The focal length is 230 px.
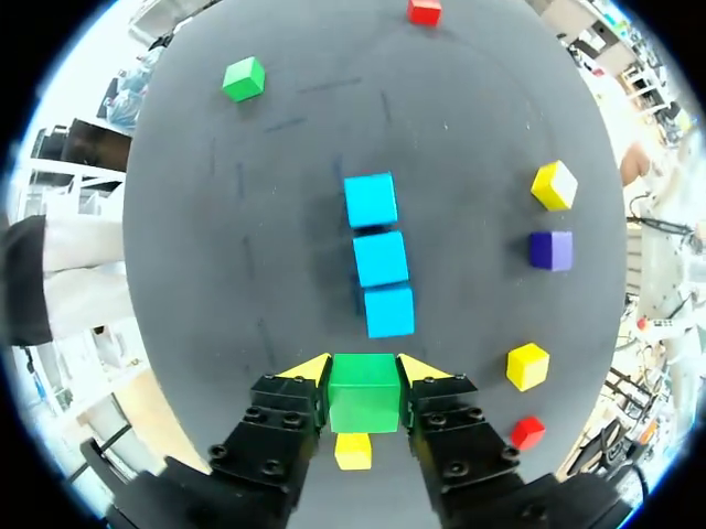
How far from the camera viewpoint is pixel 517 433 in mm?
179

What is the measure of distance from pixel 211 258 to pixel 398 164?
0.177 meters

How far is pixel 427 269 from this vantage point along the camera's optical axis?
17.0cm

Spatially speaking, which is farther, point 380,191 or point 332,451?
point 332,451

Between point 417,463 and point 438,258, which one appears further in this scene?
point 417,463

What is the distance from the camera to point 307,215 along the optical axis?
0.169m

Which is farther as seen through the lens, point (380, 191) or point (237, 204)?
point (237, 204)

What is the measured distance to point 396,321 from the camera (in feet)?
0.474

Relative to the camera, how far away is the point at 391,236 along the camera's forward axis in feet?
0.458

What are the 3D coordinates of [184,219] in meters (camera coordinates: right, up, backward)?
(-0.173, 0.048, -0.172)

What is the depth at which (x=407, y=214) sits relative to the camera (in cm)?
16.6

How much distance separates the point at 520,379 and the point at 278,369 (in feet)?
0.707

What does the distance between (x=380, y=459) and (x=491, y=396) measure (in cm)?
13.8

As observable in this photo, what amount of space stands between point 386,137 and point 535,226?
0.150 m

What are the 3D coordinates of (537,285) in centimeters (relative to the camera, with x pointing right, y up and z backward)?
(15.9, -1.5, -16.8)

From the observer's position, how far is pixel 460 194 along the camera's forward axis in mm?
163

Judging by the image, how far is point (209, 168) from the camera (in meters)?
0.166
